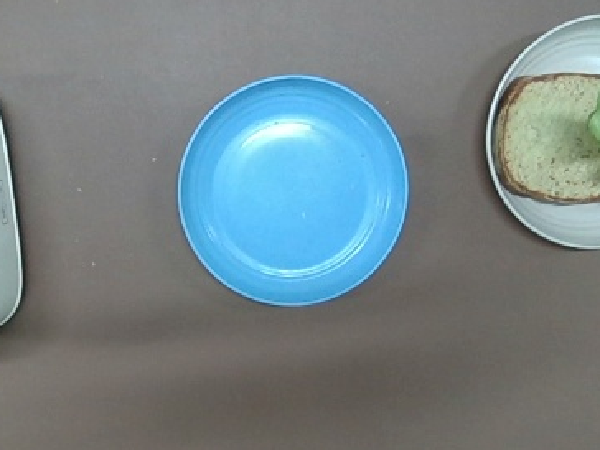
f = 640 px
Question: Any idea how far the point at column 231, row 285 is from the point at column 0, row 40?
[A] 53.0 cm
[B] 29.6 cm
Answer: B

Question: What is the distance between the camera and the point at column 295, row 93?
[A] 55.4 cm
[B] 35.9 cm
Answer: A

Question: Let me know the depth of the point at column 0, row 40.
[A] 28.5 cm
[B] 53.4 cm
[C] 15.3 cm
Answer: B

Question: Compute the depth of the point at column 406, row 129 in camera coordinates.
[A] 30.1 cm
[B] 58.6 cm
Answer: B

